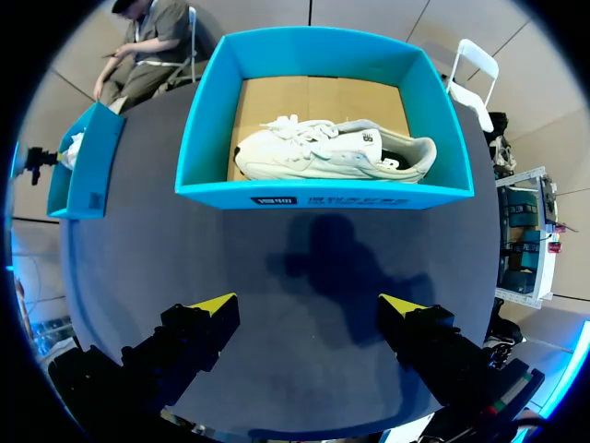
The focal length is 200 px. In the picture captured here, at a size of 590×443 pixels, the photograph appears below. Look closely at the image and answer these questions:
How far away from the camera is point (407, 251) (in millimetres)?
322

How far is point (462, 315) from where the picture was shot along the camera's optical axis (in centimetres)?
32.0

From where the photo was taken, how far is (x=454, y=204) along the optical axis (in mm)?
330

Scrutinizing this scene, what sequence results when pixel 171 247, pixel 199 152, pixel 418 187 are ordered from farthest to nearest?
1. pixel 171 247
2. pixel 199 152
3. pixel 418 187

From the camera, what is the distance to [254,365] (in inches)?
11.92

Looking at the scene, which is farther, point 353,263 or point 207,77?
point 353,263

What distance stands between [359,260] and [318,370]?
235 millimetres

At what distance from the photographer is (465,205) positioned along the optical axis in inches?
13.02

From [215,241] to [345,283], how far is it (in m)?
0.236

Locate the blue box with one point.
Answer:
(322, 197)

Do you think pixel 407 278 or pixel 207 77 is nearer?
pixel 207 77

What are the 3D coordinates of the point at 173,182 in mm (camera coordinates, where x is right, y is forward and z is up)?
(-269, 315, 89)

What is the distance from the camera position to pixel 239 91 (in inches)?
12.44

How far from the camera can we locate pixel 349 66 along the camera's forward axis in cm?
29.1

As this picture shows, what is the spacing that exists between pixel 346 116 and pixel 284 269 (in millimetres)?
303

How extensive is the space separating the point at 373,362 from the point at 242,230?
0.364m

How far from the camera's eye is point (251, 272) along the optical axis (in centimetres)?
31.2

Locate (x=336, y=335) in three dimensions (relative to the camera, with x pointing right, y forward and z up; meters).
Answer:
(0.051, 0.311, -0.197)
